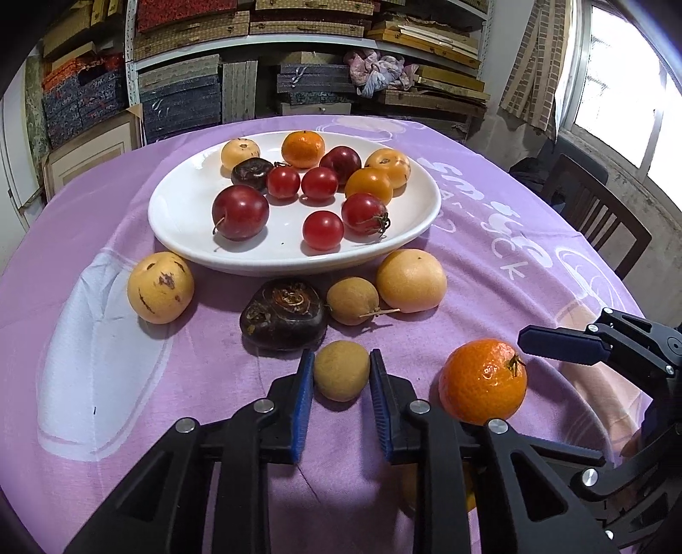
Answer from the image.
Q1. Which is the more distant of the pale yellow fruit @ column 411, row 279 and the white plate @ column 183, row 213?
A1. the white plate

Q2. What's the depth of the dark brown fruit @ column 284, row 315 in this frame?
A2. ~12.6 centimetres

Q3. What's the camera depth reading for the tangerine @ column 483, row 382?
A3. ~9.6 centimetres

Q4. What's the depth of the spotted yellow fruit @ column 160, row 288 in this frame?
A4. ~11.4 centimetres

